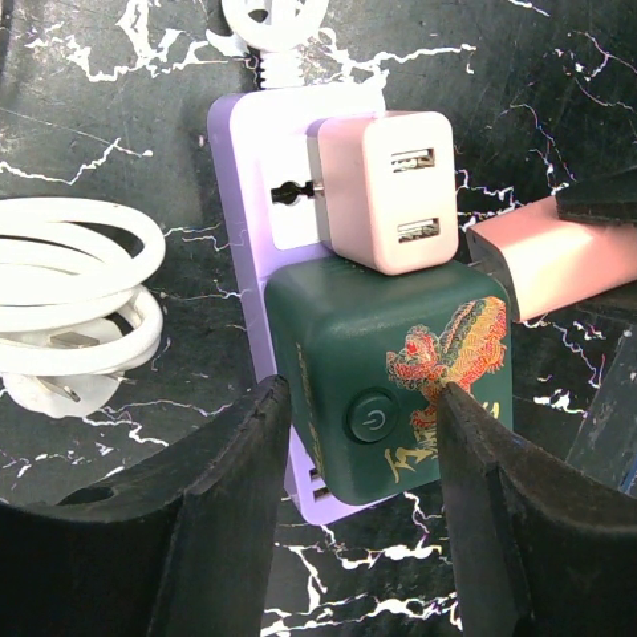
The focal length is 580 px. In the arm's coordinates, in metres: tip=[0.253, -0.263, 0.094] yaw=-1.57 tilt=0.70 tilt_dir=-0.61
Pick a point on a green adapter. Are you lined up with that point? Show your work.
Green adapter: at (384, 337)
Going straight down, the gripper lands at: (358, 392)
Gap right in the picture ~ 0.003 m
Gap up in the picture ~ 0.017 m
Picture right, in the arm's axes = (cos(yaw), sin(yaw)) = (cos(-1.57), sin(-1.57)) = (0.001, -1.000)
Picture up, in the arm's axes = (-sin(yaw), cos(yaw)) = (1.000, 0.001)
Move = gap right * picture right + gap up * picture up = 0.003 * (0.001, -1.000) + 0.017 * (1.000, 0.001) = (0.017, -0.003) m
New position = tip + move = (0.253, -0.263) + (0.017, -0.003) = (0.270, -0.266) m
Distance to move = sqrt(0.017**2 + (-0.003)**2) = 0.017 m
Lined up (within 0.02 m)? 0.017 < 0.02, so yes
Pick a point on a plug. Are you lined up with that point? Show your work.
Plug: at (384, 169)
Going straight down, the gripper lands at: (358, 392)
Gap right in the picture ~ 0.010 m
Gap up in the picture ~ 0.055 m
Picture right, in the arm's axes = (cos(yaw), sin(yaw)) = (cos(-1.57), sin(-1.57)) = (0.001, -1.000)
Picture up, in the arm's axes = (-sin(yaw), cos(yaw)) = (1.000, 0.001)
Move = gap right * picture right + gap up * picture up = 0.010 * (0.001, -1.000) + 0.055 * (1.000, 0.001) = (0.055, -0.010) m
New position = tip + move = (0.253, -0.263) + (0.055, -0.010) = (0.308, -0.273) m
Distance to move = sqrt(0.055**2 + (-0.010)**2) = 0.056 m
Lined up (within 0.02 m)? 0.056 >= 0.02, so no
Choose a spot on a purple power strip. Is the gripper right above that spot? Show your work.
Purple power strip: at (259, 122)
Going straight down, the gripper lands at: (358, 392)
Gap right in the picture ~ -0.009 m
Gap up in the picture ~ 0.067 m
Picture right, in the arm's axes = (cos(yaw), sin(yaw)) = (cos(-1.57), sin(-1.57)) = (0.001, -1.000)
Picture up, in the arm's axes = (-sin(yaw), cos(yaw)) = (1.000, 0.001)
Move = gap right * picture right + gap up * picture up = -0.009 * (0.001, -1.000) + 0.067 * (1.000, 0.001) = (0.067, 0.009) m
New position = tip + move = (0.253, -0.263) + (0.067, 0.009) = (0.320, -0.254) m
Distance to move = sqrt(0.067**2 + 0.009**2) = 0.068 m
Lined up (within 0.02 m)? 0.068 >= 0.02, so no
